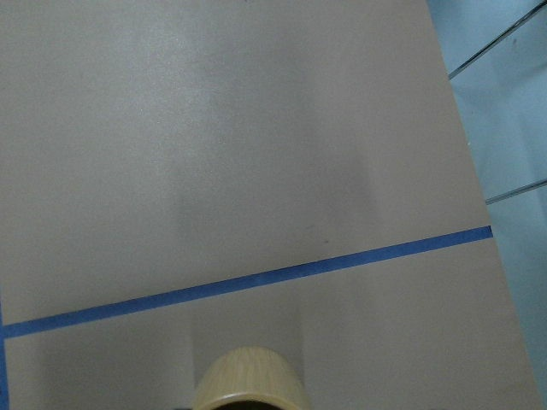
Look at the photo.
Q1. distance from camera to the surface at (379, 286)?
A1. 0.319 m

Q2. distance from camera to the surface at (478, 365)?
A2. 0.314 m

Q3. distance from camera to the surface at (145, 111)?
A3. 0.330 m

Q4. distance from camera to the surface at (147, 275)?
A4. 0.310 m

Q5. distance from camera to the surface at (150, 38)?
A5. 0.341 m

